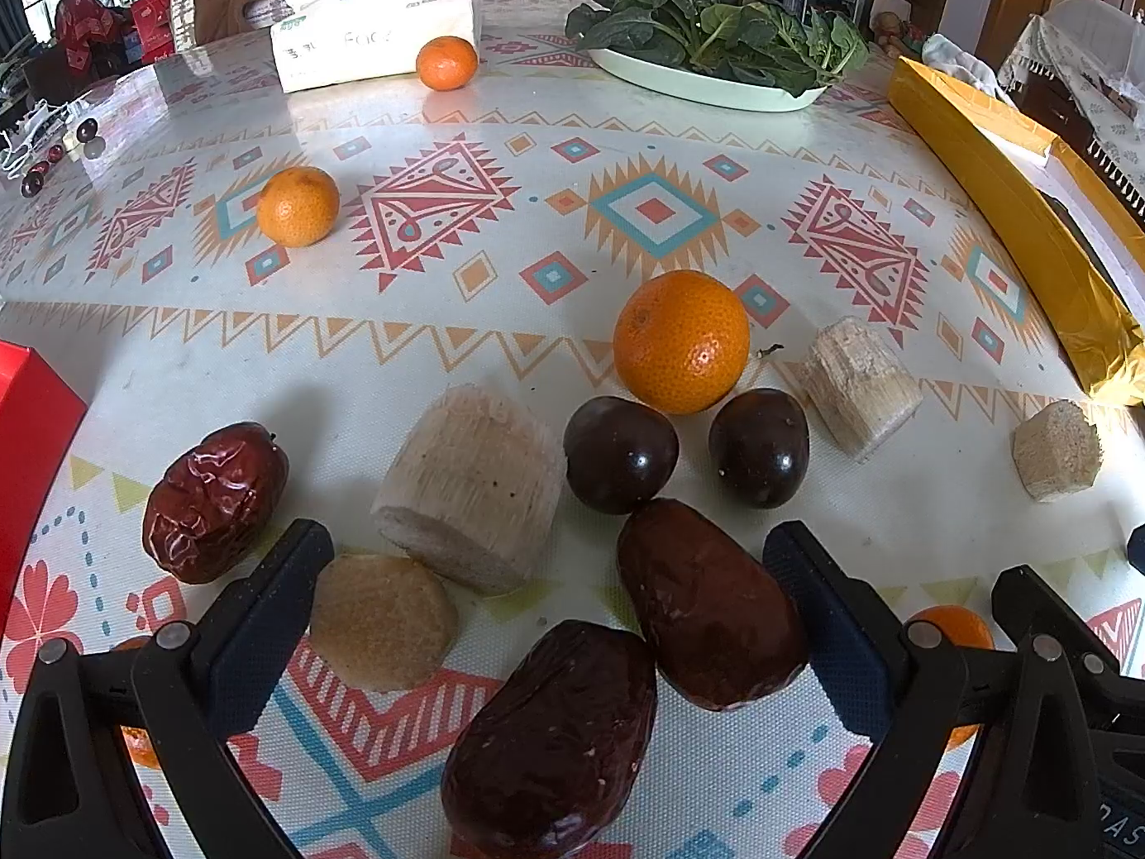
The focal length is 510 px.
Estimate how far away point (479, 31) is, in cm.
29.1
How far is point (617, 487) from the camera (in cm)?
10.4
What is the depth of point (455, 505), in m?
0.085
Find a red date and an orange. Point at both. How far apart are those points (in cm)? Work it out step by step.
Red date: at (213, 503), depth: about 9.5 cm
Orange: at (682, 331), depth: about 11.3 cm
Difference in the image plane: about 11.4 cm
Depth difference = 11.3 - 9.5 = 1.8 cm
Distance = sqrt(difference in the image plane^2 + depth difference^2) = sqrt(11.4^2 + 1.8^2) = 11.5 cm
